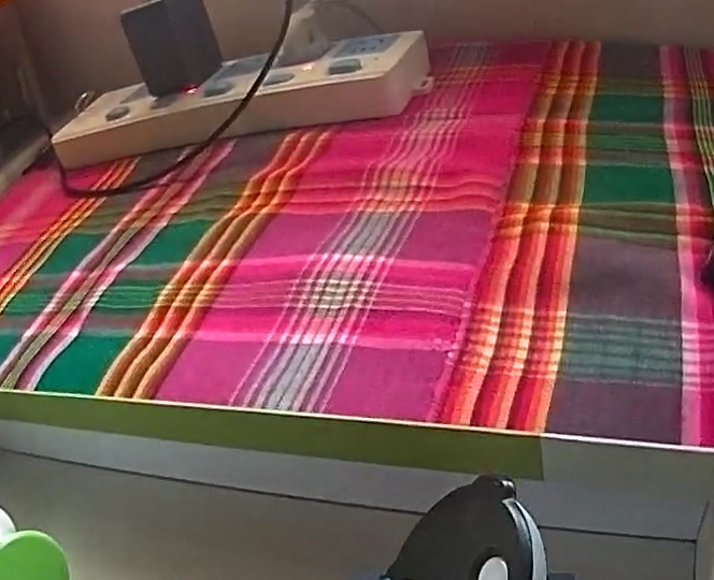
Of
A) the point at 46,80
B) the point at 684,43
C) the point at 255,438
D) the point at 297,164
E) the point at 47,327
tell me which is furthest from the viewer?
the point at 46,80

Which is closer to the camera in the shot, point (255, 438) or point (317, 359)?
point (255, 438)

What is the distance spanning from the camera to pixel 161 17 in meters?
0.372

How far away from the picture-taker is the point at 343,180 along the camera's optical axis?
0.298 meters

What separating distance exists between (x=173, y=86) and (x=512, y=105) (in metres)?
0.213

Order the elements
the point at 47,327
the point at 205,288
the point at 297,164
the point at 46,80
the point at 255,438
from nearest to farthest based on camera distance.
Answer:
the point at 255,438 < the point at 205,288 < the point at 47,327 < the point at 297,164 < the point at 46,80

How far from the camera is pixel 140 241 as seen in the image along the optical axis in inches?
12.26

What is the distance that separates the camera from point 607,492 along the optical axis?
0.409ft

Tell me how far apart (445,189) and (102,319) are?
152 mm

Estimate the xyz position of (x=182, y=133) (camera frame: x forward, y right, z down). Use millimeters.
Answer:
(390, -107, -98)

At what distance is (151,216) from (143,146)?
0.097 metres

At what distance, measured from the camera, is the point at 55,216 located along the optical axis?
382 mm

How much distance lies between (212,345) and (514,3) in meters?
0.304

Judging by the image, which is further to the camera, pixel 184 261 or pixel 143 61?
pixel 143 61

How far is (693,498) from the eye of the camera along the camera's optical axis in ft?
0.384

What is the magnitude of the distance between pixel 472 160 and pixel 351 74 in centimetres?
9.8

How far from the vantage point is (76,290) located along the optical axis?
0.296 meters

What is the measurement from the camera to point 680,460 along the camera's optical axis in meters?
0.112

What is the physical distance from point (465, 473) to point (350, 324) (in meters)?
0.090

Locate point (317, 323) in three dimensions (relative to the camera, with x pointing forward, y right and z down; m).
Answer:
(0.224, -0.013, 0.011)

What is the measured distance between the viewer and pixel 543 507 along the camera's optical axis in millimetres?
135

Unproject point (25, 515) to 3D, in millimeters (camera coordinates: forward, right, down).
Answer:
(191, -113, 68)

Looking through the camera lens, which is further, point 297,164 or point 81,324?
point 297,164
